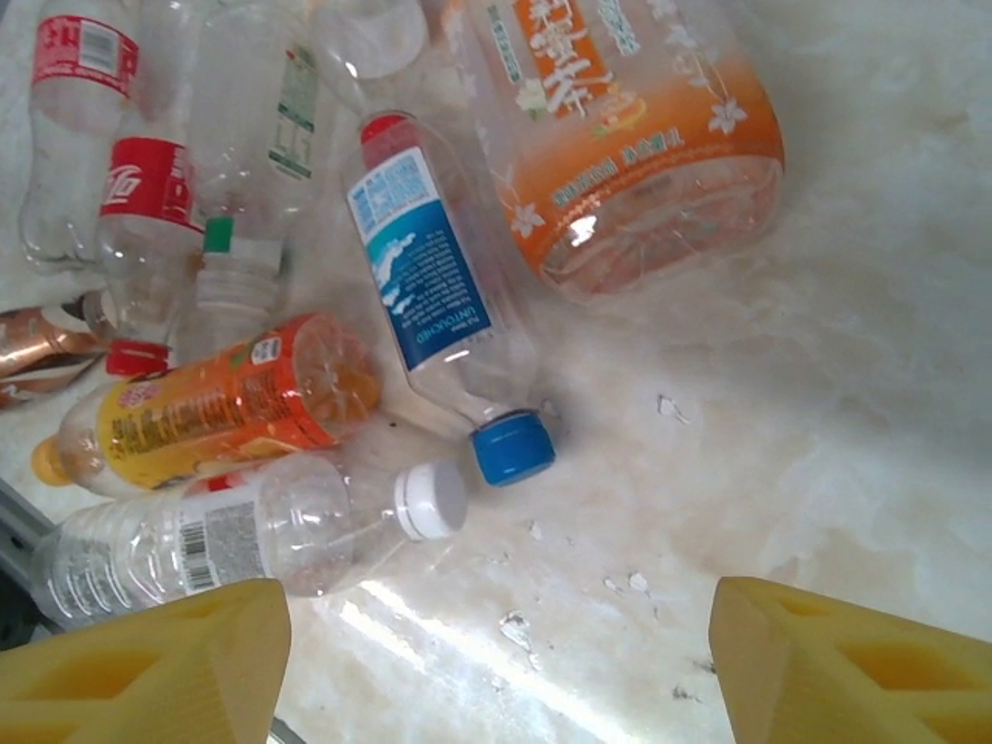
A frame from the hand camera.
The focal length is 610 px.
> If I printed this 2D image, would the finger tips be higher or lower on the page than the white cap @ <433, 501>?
In the 2D image, the finger tips appear lower than the white cap @ <433, 501>.
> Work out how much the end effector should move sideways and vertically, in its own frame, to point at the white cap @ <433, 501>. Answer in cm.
To line the gripper up with the white cap @ <433, 501> in its own frame, it should move 2.5 centimetres to the left and 7.5 centimetres down.
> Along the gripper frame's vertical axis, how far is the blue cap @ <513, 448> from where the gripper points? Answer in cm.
For the arm to point straight at the blue cap @ <513, 448>, its up/down shift in the tool frame is 5.5 centimetres down.
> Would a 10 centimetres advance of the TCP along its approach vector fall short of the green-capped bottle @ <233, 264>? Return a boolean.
True
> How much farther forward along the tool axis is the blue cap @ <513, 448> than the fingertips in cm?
To be level with the blue cap @ <513, 448>, the gripper must still advance 13.3 centimetres.
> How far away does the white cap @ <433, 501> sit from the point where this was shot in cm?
Measured from the camera, the white cap @ <433, 501> is 23.9 centimetres away.
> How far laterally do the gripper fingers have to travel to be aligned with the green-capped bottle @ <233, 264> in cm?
Centering the tool tip on the green-capped bottle @ <233, 264> calls for a sideways translation of 13.6 centimetres to the left.
